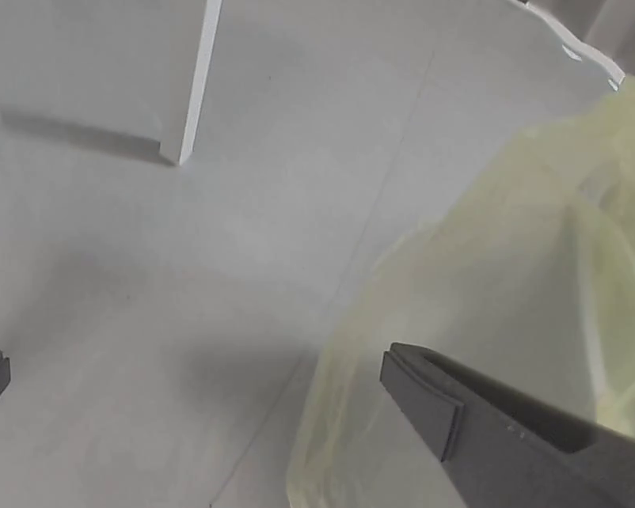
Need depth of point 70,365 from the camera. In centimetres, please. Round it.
The camera is 27 centimetres from point 70,365.
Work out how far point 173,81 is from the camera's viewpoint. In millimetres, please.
311 millimetres.
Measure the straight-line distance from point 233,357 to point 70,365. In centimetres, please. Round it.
Approximately 13 centimetres.
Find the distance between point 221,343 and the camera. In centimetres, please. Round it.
Estimated at 33 centimetres.
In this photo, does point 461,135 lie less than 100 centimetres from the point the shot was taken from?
yes
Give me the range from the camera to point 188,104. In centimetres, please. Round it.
Depth: 32 centimetres.
